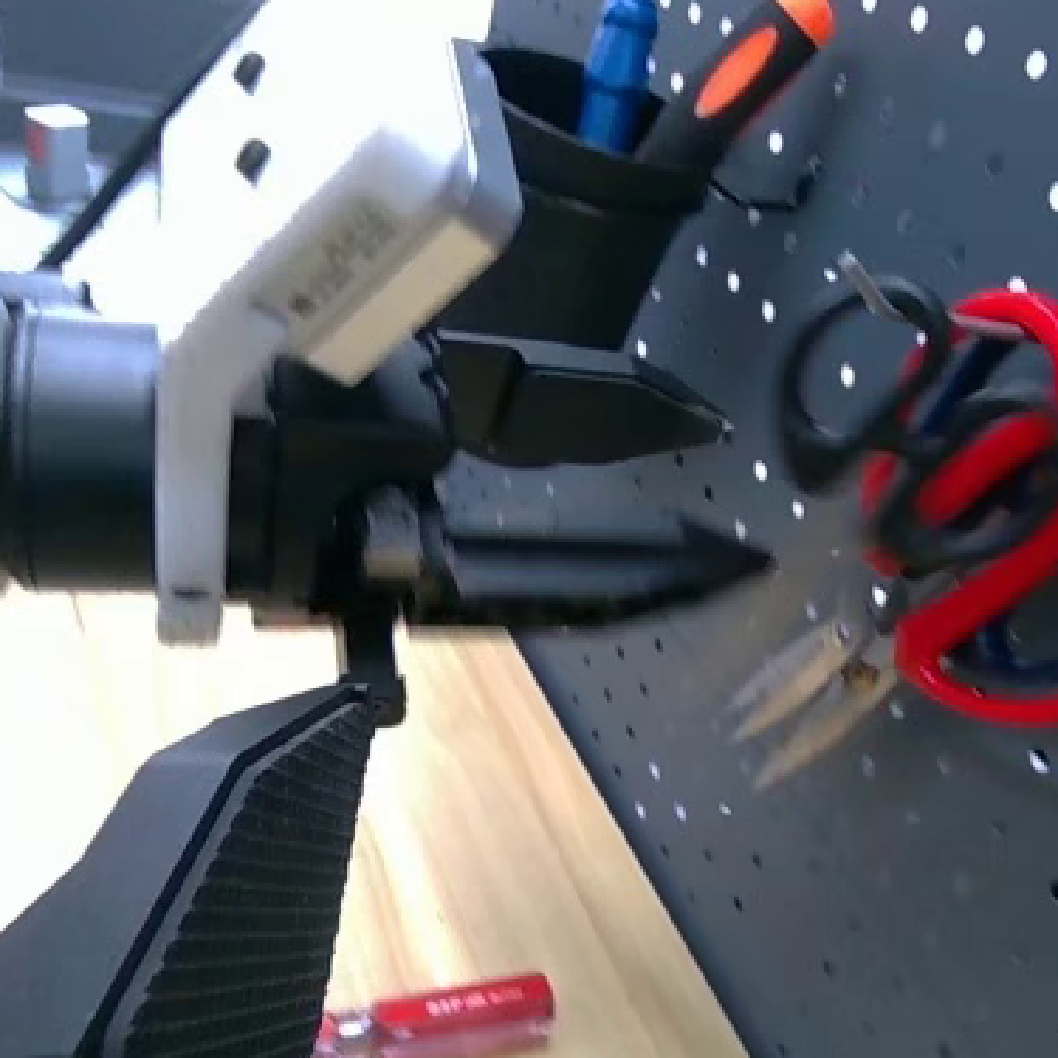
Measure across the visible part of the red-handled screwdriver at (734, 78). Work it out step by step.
Physical size ≈ 1.9 cm
Edge pixels: (712, 59), (765, 106)
Size in the image = √((765 - 712)² + (106 - 59)²) = 71 px
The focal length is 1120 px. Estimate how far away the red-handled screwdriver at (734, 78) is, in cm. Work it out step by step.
Depth = focal length × physical size / size in the image = 1120 × 1.9 / 71 = 30.0 cm
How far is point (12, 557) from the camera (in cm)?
18.0
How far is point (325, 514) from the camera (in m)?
0.191
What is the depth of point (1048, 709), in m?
0.235
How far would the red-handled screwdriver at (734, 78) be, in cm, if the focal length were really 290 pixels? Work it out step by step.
Depth = focal length × physical size / size in the image = 290 × 1.9 / 71 = 7.8 cm
